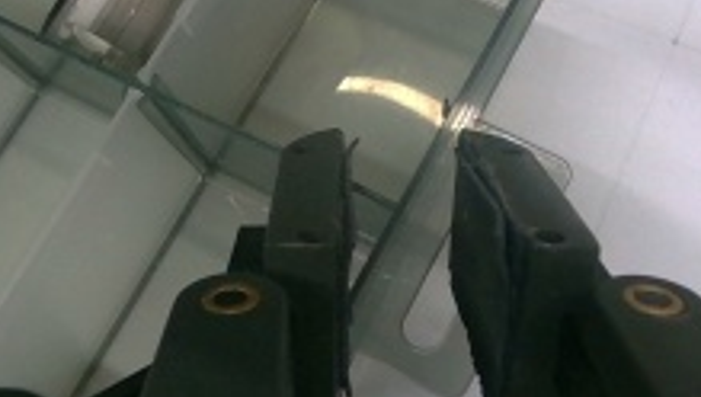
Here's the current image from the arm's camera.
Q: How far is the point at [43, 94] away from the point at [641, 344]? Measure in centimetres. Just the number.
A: 14.1
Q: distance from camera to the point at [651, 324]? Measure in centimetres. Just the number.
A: 6.7
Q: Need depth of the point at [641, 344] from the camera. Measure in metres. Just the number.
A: 0.064
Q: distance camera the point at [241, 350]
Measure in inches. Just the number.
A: 2.5
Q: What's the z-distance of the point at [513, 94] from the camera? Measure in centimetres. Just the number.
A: 14.9
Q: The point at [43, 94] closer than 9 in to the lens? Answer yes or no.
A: Yes.
